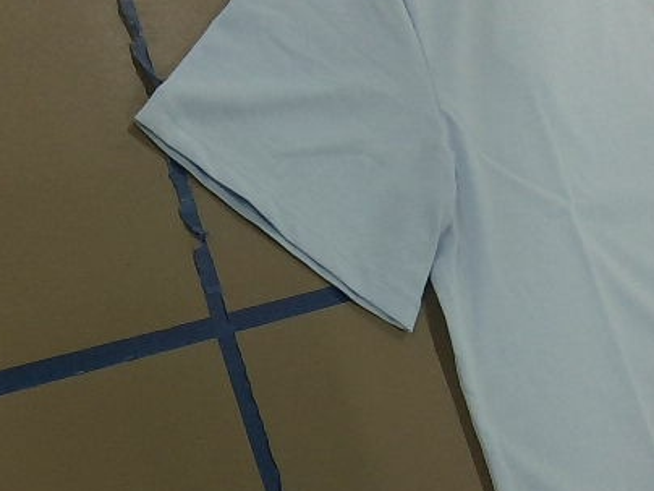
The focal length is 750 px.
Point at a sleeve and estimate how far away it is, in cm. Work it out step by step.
Location: (300, 111)
Edges: (227, 5), (454, 185)
Size in the image = √((454 − 227)² + (185 − 5)²) = 290 px
Real size ≈ 16.5 cm
Distance from the camera = focal length × real size / size in the image = 750 × 16.5 / 290 = 42.7 cm
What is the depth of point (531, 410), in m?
0.43
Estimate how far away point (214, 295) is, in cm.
35.6
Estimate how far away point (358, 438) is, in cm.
37.3
